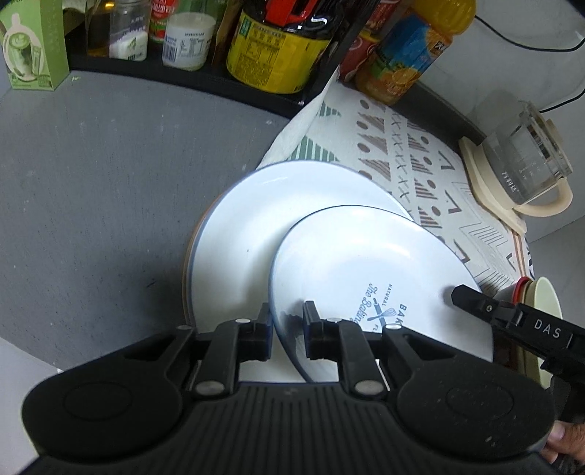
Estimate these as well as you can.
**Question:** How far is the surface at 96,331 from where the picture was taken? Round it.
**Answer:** Its depth is about 6 in.

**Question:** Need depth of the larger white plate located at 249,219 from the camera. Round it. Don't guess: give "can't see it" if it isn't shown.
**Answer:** I'd say 7 in.

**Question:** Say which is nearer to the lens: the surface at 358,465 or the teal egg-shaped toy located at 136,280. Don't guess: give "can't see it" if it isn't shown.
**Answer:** can't see it

